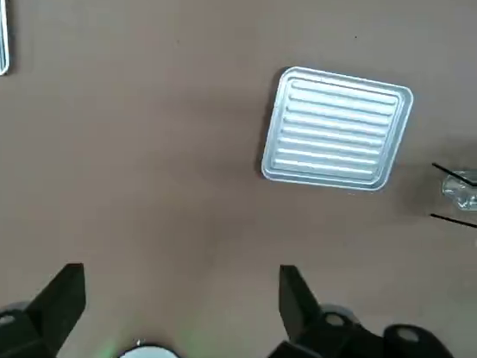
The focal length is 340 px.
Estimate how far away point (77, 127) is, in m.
0.537
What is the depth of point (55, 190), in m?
0.563
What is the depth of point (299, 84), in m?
0.558
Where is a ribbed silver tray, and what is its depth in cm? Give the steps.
Pixel: (335, 130)
Endpoints: (327, 184), (348, 76)
Size in pixels = sqrt((348 - 327)^2 + (184 - 76)^2) = 110 px
True size ≈ 19.8 cm
Distance = focal length * true size / size in pixels = 340 * 19.8 / 110 = 61.2 cm
